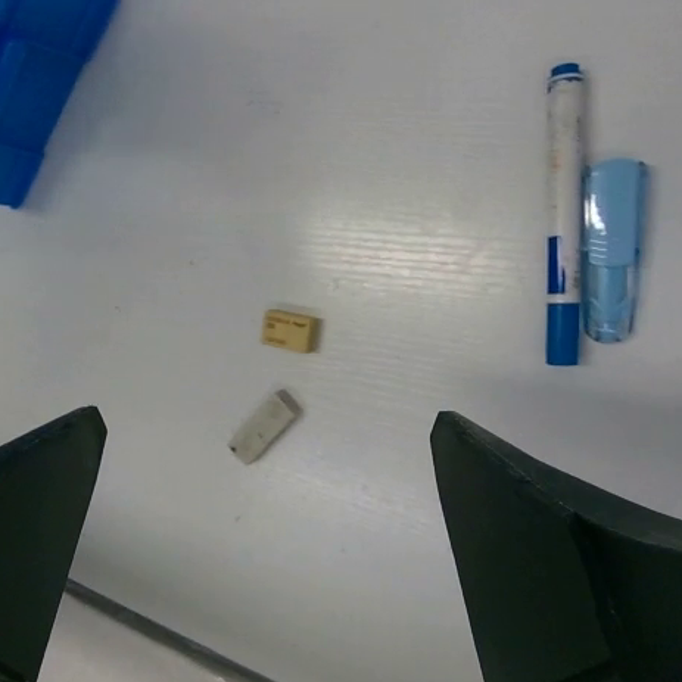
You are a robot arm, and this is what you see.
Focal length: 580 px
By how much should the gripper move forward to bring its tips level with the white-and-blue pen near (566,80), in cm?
19.1

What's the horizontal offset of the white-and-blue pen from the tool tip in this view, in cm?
13.7 to the right

